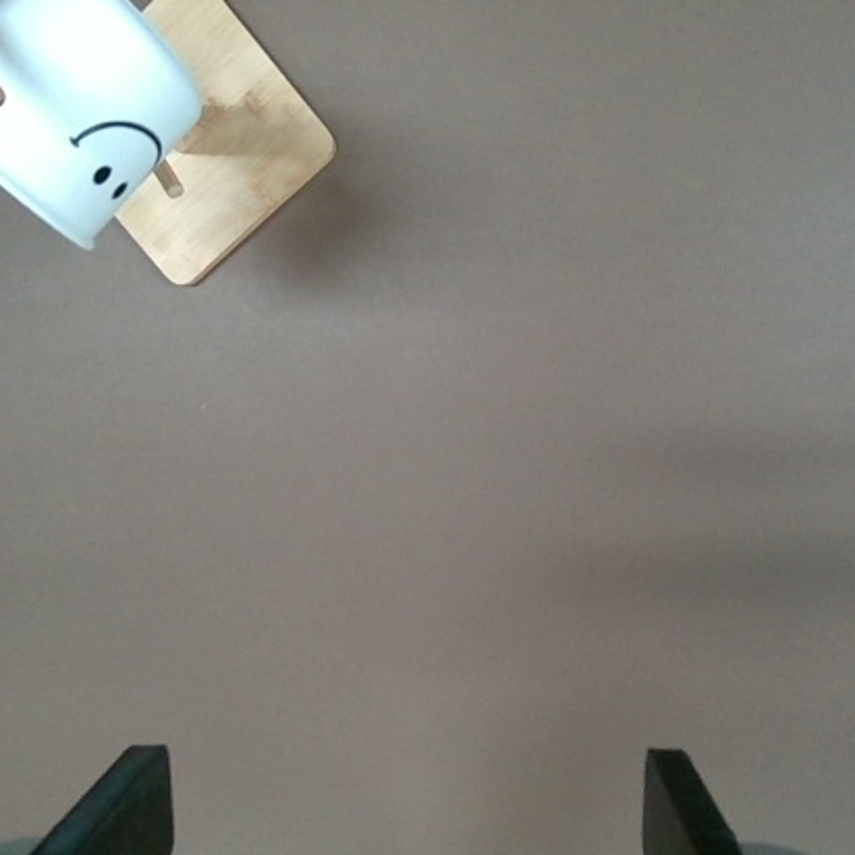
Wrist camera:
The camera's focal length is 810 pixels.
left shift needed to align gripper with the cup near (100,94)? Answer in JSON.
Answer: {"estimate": true}
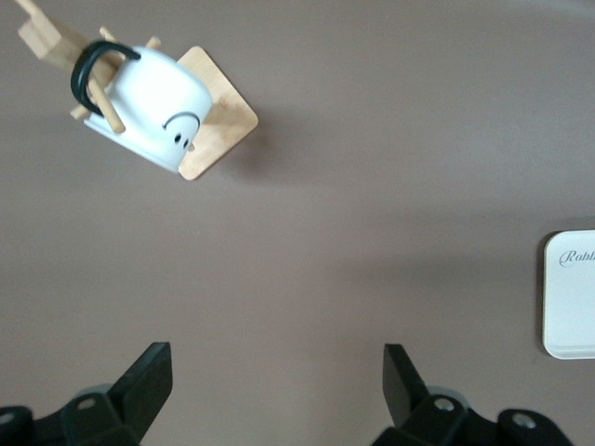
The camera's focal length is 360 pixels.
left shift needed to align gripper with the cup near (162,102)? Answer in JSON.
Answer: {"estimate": true}
